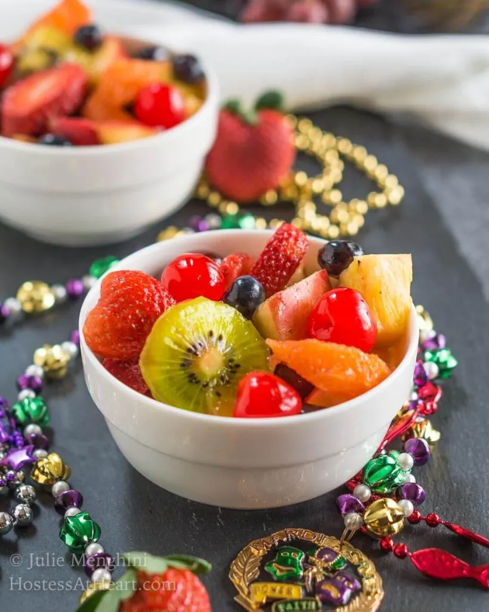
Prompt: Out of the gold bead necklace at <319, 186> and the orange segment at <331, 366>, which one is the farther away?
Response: gold bead necklace

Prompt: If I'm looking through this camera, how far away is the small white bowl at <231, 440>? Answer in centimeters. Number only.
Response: 37.1

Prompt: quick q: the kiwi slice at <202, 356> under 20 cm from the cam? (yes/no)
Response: No.

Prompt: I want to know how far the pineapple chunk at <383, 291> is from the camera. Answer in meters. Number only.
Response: 0.408

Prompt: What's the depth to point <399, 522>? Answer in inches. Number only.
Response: 15.6

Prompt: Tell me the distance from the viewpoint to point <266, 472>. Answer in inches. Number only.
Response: 15.1

